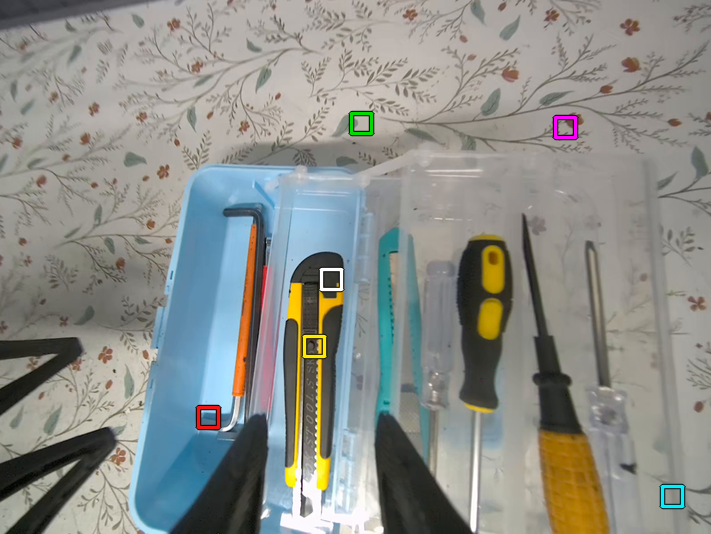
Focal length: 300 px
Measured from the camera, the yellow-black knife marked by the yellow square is 0.198 metres away.
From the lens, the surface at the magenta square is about 0.309 metres away.
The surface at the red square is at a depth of 0.279 metres.
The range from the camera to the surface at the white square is 0.204 metres.
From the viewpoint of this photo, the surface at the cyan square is 0.257 metres away.
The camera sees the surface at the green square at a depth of 0.323 metres.
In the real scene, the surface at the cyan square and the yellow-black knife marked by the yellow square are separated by 0.292 metres, point to point.
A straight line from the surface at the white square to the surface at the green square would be 0.195 metres long.
